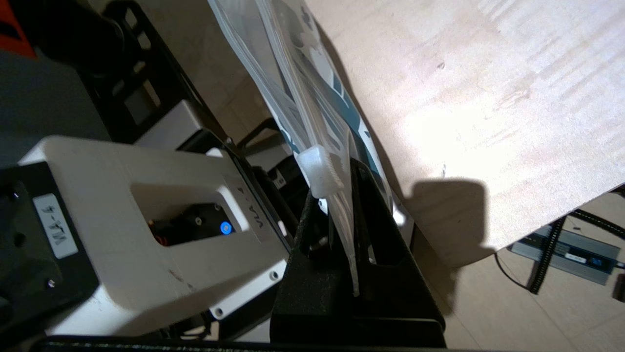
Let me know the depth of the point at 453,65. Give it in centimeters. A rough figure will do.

Approximately 24 cm.

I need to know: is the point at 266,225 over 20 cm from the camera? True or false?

True.

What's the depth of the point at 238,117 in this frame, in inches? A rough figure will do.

47 in from the camera.

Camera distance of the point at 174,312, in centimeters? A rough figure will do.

I'd estimate 26 cm.

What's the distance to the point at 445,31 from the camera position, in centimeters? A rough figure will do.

I'd say 25 cm.

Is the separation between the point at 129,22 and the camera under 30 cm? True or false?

False.

